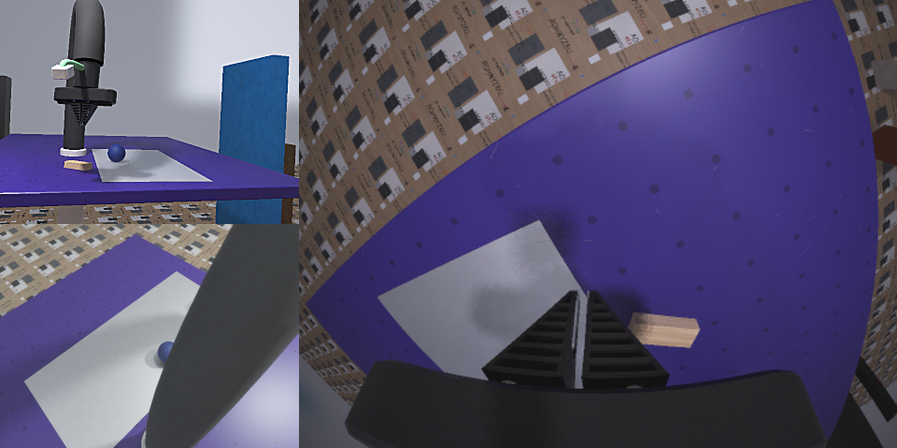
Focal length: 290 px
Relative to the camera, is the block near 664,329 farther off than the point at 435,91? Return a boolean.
false
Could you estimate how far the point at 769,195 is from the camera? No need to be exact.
0.24 m from the camera.
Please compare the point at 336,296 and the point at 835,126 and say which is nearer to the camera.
Pretty sure it's the point at 835,126.
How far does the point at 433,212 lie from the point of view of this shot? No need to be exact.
Depth: 0.25 m.
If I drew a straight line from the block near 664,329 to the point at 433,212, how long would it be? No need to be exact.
They're about 0.26 m apart.
